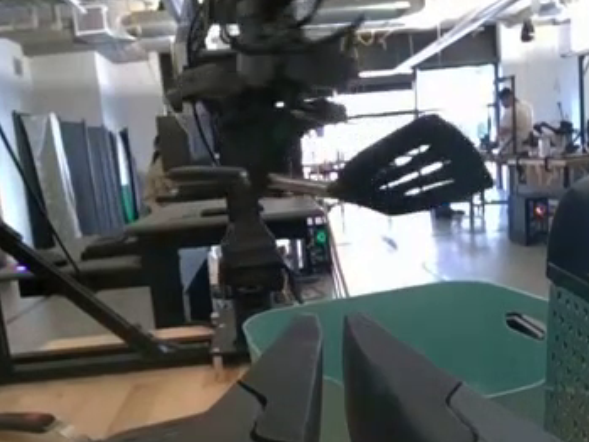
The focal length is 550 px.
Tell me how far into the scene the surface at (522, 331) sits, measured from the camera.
50.9cm.

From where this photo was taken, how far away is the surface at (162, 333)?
80.9cm or so.

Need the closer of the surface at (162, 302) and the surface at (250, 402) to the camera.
The surface at (250, 402) is closest.

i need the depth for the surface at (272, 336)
I'd estimate 53.4cm.

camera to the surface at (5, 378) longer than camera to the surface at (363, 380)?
Yes.

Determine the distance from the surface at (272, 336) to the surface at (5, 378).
Somewhere around 42.0cm.

